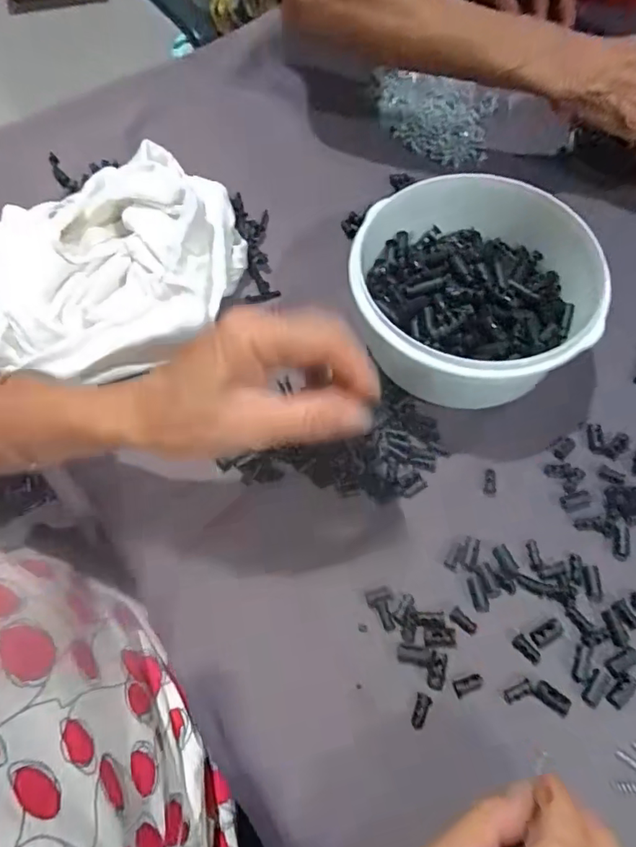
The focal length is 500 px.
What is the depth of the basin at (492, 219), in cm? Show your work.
Opposite edges: (348, 282), (611, 282)
Actual size ≈ 18.5 cm
Size in pixels = 611 - 348 = 263 px
Depth = focal length * actual size / size in pixels = 500 * 18.5 / 263 = 35.2 cm
